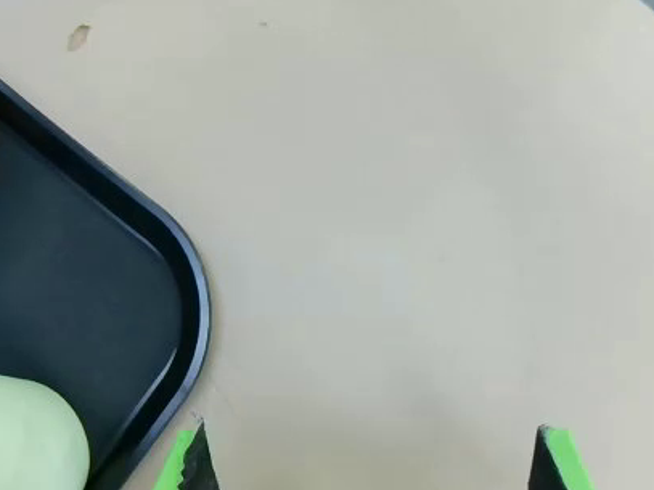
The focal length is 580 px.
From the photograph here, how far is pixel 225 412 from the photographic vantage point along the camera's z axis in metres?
0.239

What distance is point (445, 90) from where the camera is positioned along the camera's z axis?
11.06 inches

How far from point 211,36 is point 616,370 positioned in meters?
0.261

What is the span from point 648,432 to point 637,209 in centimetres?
11.6

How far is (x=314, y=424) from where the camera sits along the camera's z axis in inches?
9.49

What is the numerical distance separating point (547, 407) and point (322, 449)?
0.348ft

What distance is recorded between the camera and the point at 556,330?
25.9cm

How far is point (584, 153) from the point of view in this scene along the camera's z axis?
0.280 m

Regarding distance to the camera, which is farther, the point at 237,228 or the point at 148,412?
the point at 237,228

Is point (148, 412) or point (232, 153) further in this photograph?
point (232, 153)

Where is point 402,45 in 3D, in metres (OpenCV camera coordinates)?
(0.037, -0.102, 0.285)

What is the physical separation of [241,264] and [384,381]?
81mm

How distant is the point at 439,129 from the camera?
0.906ft

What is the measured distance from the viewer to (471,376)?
0.251m

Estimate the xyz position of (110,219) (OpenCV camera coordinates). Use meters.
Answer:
(-0.098, -0.012, 0.253)

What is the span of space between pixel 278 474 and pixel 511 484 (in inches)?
4.16

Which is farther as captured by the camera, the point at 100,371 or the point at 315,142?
the point at 315,142

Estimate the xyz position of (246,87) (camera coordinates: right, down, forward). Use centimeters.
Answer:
(-3.9, -7.6, 27.4)

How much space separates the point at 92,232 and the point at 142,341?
0.055 meters

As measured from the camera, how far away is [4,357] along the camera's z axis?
23.5 cm

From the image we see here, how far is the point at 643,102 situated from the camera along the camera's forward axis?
291mm
